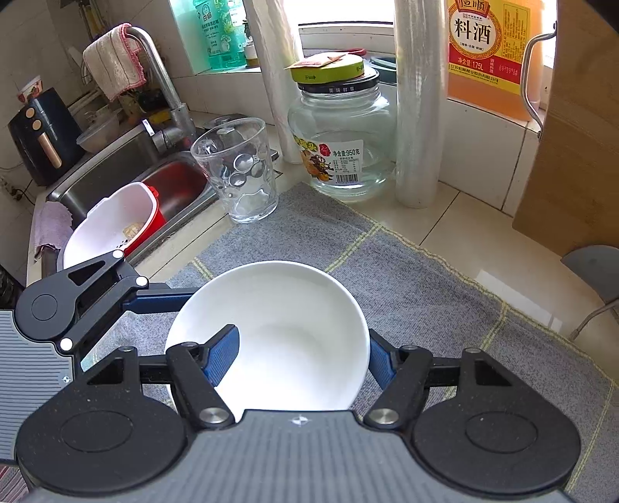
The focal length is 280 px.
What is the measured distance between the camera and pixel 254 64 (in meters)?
0.435

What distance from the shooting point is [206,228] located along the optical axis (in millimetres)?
328

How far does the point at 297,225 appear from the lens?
0.965 feet

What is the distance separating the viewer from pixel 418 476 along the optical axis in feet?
0.124

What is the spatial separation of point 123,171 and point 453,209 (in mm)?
849

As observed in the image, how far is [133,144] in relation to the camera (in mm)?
703

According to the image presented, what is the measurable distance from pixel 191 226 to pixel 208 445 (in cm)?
32.6

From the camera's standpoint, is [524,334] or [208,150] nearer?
[524,334]

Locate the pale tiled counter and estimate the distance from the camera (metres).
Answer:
(464, 221), 0.267 metres

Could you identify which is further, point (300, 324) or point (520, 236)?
point (520, 236)

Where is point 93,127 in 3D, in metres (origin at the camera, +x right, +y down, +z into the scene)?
(-0.672, -0.449, 0.680)

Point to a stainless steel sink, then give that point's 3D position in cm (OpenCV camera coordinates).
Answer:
[128, 170], at (-51.4, -28.2, 72.2)

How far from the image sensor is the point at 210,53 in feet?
1.592

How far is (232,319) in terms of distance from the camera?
0.159m

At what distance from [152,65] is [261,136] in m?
0.320

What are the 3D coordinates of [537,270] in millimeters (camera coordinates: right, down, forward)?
(235, 5, 212)

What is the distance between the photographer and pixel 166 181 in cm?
47.2

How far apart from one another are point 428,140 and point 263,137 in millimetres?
157

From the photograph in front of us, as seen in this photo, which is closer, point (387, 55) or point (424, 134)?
point (424, 134)
